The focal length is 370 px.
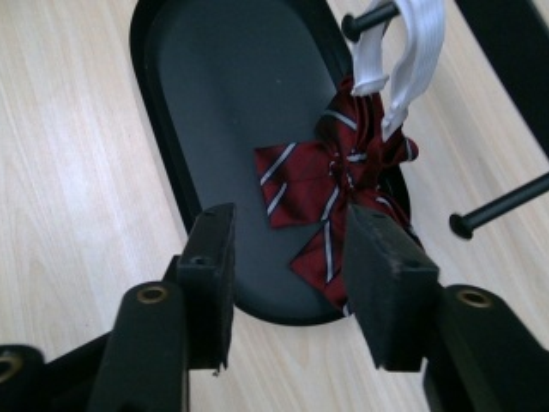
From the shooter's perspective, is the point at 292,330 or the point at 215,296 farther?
the point at 292,330

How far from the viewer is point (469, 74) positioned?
0.310 metres

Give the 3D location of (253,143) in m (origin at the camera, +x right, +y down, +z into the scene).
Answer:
(-0.017, -0.049, 0.294)

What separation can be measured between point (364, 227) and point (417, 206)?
0.223 meters

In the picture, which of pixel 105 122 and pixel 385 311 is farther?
pixel 105 122

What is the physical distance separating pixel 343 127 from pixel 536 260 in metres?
0.178

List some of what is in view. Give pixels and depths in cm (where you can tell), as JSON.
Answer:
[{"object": "dark red striped bow tie", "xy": [328, 198]}, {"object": "black oval tray", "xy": [234, 103], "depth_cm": 29.9}, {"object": "white clip", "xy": [405, 52]}]

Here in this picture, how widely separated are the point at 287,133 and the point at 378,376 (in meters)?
0.193

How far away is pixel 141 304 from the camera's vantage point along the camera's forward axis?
0.213ft

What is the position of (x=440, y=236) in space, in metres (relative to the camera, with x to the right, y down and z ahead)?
(0.125, 0.023, 0.289)

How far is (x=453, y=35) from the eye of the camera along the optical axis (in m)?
0.315

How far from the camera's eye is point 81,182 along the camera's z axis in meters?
0.290

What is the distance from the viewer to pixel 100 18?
31.3 centimetres

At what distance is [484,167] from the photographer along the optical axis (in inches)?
11.75

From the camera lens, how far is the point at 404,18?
115 millimetres

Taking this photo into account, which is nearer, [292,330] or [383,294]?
[383,294]

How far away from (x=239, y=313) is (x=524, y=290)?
211mm

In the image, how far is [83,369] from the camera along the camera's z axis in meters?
0.061
